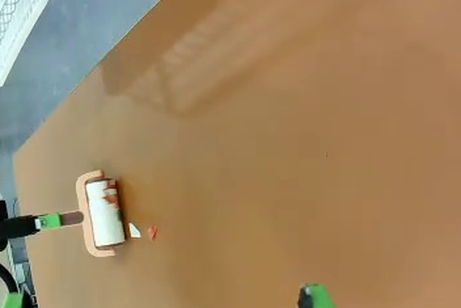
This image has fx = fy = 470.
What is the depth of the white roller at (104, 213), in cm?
75.6
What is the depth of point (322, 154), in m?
0.43
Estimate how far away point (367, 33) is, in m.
0.38
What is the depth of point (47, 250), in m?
1.16
